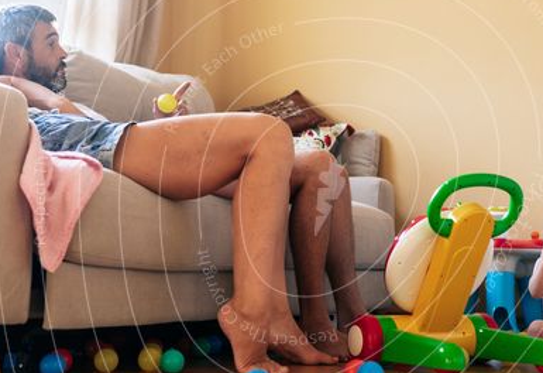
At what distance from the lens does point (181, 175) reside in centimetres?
183

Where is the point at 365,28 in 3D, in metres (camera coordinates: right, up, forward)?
(0.39, 0.65, 3.82)

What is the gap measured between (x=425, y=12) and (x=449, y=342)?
2.18m

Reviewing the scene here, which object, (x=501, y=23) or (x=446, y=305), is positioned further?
(x=501, y=23)

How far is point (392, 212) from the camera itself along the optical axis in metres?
3.32

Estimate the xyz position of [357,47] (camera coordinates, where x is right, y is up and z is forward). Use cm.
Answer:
(36, 57, 382)

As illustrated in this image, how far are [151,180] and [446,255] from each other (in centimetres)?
63

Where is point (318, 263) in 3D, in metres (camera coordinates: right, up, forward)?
(0.10, -0.16, 1.97)

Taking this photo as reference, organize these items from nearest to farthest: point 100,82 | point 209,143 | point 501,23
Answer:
point 209,143 < point 100,82 < point 501,23

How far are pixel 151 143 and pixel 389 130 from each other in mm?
2041

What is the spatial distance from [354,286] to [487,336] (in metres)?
0.32

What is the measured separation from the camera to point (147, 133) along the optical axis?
1859mm

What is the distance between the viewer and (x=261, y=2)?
3.98 metres

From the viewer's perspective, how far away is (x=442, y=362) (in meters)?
1.78

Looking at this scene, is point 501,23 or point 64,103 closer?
point 64,103

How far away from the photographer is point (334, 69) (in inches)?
152

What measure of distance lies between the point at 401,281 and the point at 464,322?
0.58ft

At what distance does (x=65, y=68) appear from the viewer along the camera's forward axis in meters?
2.52

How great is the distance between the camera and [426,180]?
12.0ft

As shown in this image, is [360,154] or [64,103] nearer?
[64,103]

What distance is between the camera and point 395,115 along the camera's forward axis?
3750mm

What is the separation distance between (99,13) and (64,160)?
1.99 meters

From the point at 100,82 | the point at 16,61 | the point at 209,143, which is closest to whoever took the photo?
the point at 209,143
